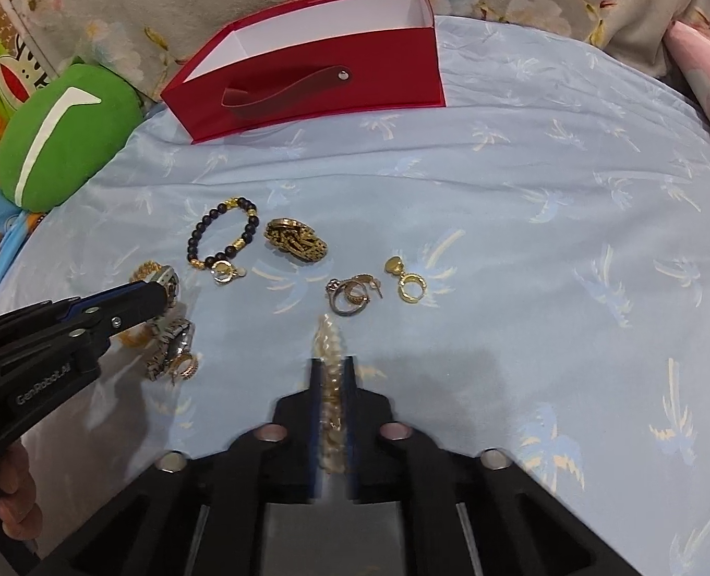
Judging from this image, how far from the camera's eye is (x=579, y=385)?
0.117m

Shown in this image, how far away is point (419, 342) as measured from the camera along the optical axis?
14.8 centimetres

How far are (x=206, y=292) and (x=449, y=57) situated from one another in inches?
16.46

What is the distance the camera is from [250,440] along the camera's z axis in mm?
74

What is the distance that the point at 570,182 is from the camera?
19.4 cm

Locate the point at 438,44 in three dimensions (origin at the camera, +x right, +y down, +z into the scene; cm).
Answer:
(12.8, -35.0, 35.8)

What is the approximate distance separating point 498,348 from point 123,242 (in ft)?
1.057

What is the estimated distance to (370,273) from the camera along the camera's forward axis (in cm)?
17.7

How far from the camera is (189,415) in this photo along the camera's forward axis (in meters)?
0.143

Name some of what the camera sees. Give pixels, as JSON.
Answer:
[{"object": "pearl strand", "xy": [331, 357]}]

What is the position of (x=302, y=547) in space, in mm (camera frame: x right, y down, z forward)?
(-19, 105, 99)

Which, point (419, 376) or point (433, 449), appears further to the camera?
point (419, 376)

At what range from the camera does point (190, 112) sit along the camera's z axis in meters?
0.320

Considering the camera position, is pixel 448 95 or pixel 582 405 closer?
pixel 582 405

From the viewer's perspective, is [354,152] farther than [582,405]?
Yes

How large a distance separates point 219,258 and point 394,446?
174mm

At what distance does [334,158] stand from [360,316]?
153mm

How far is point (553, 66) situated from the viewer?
303 millimetres
